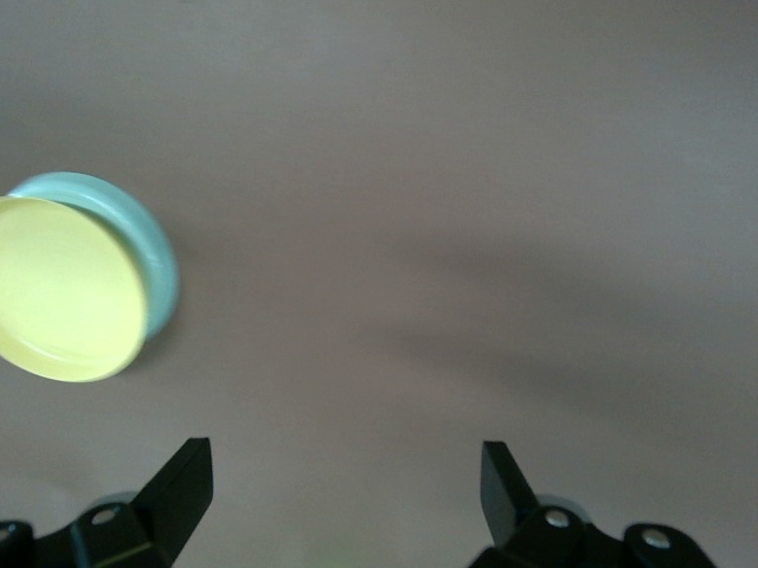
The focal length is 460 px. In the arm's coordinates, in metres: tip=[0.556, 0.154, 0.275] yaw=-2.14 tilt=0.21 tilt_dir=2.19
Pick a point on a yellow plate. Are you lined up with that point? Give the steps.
Yellow plate: at (72, 290)
Where the gripper would land: (390, 257)
Gap right in the picture ≈ -0.300 m
Gap up in the picture ≈ -0.026 m
Picture right, in the arm's axes = (cos(yaw), sin(yaw)) = (cos(-2.14), sin(-2.14)) = (-0.539, -0.842)
Picture up, in the arm's axes = (-sin(yaw), cos(yaw)) = (0.842, -0.539)
Move = gap right × picture right + gap up × picture up = -0.300 × (-0.539, -0.842) + (-0.026) × (0.842, -0.539) = (0.140, 0.267) m
Target = tip + move = (0.556, 0.154) + (0.140, 0.267) = (0.696, 0.421) m
Length of the move = √(0.140² + 0.267²) = 0.301 m
Lined up (within 0.02 m)? 0.301 ≥ 0.02, so no
